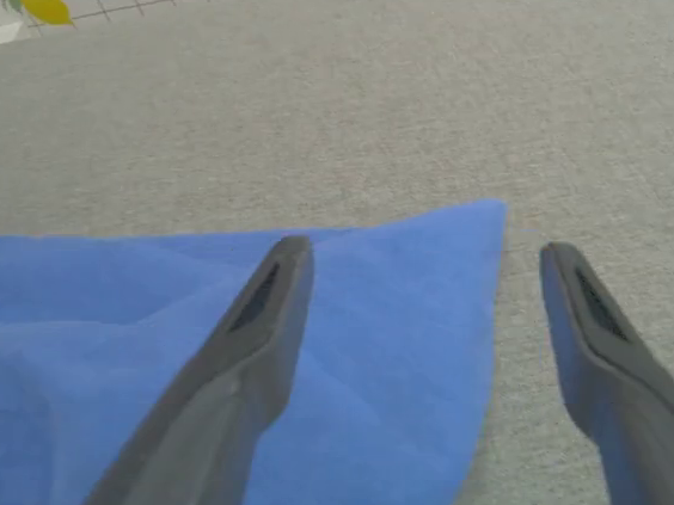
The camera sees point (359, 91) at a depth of 26.3 cm.
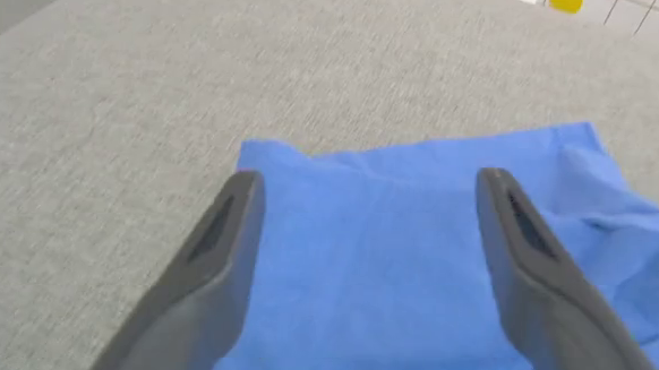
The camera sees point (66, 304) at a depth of 18.4 cm.
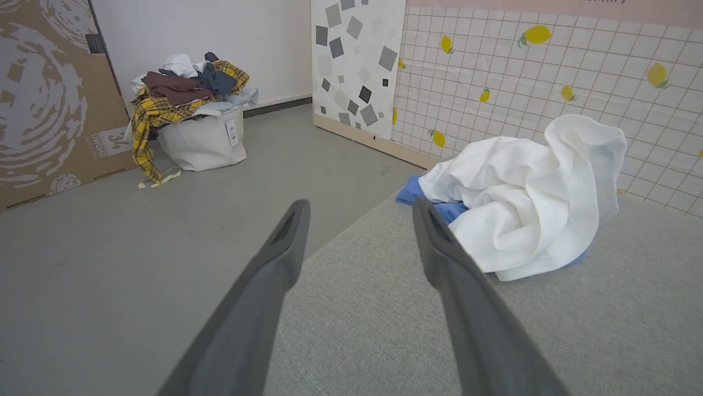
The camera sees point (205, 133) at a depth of 106.4 cm.
